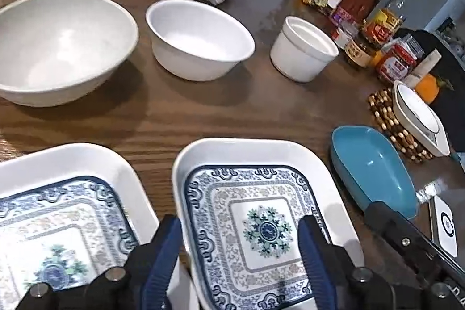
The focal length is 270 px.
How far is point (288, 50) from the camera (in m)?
0.328
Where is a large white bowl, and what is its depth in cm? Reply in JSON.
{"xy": [51, 43], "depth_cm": 19.3}
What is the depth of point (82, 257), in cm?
13.4
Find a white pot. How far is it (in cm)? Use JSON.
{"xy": [301, 48], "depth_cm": 31.4}
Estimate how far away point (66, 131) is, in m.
0.176
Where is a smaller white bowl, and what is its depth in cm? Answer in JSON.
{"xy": [198, 39], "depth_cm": 30.1}
